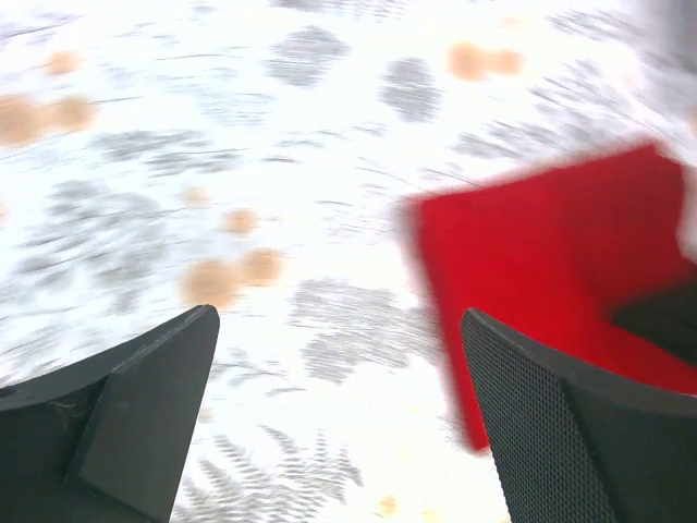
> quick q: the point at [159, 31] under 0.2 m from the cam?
No.
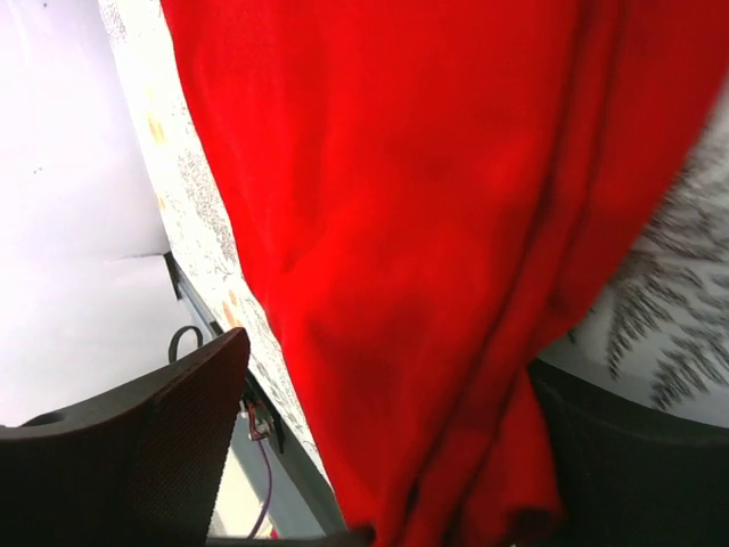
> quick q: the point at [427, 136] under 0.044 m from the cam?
No.
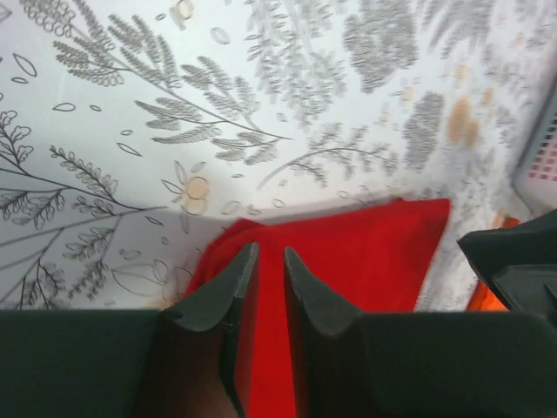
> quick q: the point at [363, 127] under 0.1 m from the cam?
No.
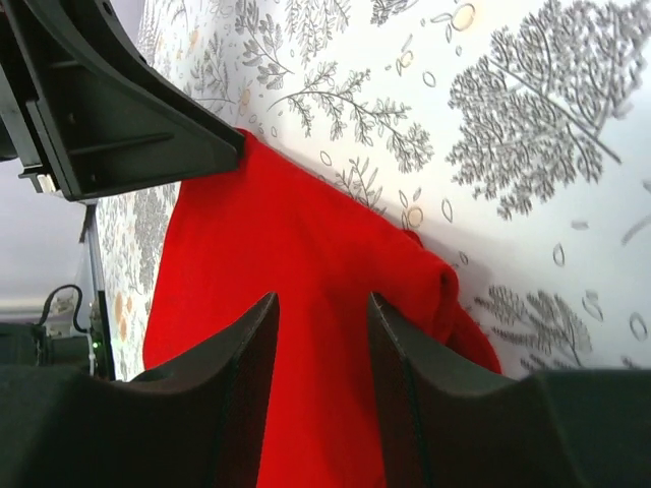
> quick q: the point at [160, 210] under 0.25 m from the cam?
No.
